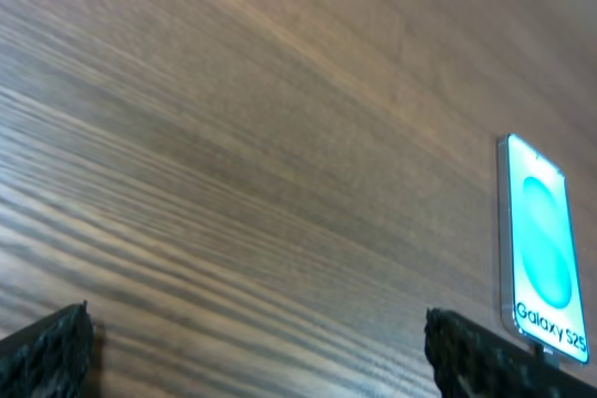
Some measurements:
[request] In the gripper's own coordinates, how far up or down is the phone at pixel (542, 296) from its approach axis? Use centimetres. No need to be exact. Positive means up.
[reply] -8
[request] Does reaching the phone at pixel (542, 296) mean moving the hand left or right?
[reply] right
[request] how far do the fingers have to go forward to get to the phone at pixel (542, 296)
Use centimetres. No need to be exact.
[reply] 10
